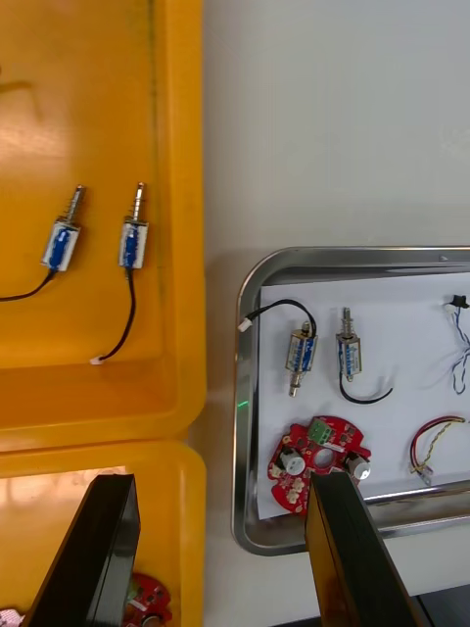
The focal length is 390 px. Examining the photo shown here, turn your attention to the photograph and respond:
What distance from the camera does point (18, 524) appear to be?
0.29 meters

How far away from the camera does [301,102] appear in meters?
0.25

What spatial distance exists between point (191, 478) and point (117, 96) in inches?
9.20

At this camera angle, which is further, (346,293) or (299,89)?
(346,293)

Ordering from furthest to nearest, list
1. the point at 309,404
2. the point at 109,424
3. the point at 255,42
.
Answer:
the point at 309,404
the point at 255,42
the point at 109,424

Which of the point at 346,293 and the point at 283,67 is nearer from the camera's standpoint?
the point at 283,67

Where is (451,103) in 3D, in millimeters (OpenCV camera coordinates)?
(160, -142, 269)

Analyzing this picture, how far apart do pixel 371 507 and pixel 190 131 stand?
1.154ft

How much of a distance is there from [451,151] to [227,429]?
0.887 feet

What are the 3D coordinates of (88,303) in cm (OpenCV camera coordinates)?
(-9.2, -0.1, 25.7)

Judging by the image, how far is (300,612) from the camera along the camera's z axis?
388 millimetres

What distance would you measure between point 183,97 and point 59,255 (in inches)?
4.66

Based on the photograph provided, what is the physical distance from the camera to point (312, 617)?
395mm

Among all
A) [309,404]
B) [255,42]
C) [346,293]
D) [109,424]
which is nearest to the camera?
[109,424]

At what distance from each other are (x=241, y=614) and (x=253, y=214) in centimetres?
38.2

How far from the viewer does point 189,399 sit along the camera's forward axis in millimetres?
219

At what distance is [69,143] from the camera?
22.8 cm

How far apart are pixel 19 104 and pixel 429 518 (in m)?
0.45

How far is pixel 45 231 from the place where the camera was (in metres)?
0.24

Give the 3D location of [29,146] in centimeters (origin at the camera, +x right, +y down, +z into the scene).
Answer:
(-11.5, -9.3, 22.4)

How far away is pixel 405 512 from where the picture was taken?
13.66 inches

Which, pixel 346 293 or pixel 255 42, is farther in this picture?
pixel 346 293

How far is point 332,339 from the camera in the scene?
0.987 ft
